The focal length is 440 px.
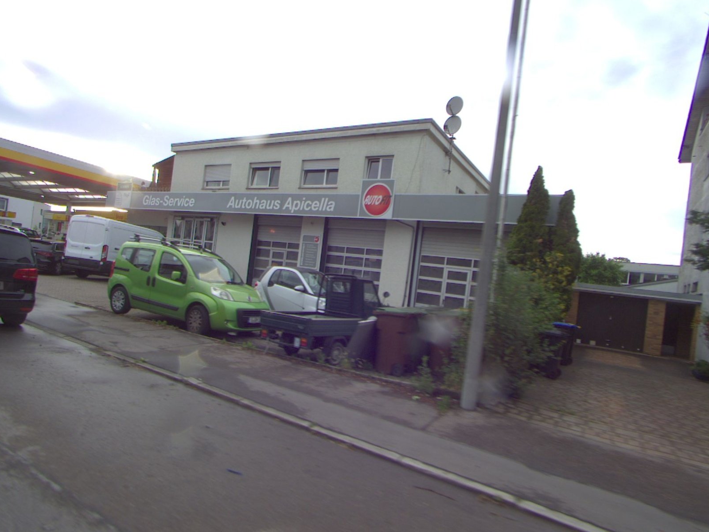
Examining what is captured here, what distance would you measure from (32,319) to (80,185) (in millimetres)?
27732

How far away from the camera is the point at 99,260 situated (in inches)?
671

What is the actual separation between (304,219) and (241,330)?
11376 mm

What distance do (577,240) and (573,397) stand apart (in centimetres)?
755

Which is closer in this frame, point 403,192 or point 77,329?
point 77,329

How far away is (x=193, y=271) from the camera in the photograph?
29.5 feet

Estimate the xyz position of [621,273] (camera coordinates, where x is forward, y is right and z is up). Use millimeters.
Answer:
(57834, 34667, -976)

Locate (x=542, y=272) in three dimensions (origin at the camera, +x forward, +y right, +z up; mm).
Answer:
(12970, 5493, -183)

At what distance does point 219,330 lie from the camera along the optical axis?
8479 mm

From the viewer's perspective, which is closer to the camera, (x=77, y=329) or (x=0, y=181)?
(x=77, y=329)

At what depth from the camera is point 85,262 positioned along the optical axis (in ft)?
55.7

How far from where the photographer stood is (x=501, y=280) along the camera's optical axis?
6.77m

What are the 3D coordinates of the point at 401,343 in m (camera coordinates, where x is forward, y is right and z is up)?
(7.19, 0.77, -1.22)

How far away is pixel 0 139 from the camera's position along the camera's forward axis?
22912 mm

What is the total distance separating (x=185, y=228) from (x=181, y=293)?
16104mm

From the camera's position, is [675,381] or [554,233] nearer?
[675,381]

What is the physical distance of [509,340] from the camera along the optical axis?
6992 millimetres

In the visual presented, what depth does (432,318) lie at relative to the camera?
7.56 m

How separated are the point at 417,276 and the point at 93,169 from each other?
73.5 ft

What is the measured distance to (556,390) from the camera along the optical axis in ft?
25.2

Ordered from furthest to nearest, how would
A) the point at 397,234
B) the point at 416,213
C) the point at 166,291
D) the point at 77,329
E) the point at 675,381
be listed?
the point at 397,234, the point at 416,213, the point at 675,381, the point at 166,291, the point at 77,329

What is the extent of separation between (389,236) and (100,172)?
20.8 metres

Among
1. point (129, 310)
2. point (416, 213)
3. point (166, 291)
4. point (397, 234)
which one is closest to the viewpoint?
point (166, 291)
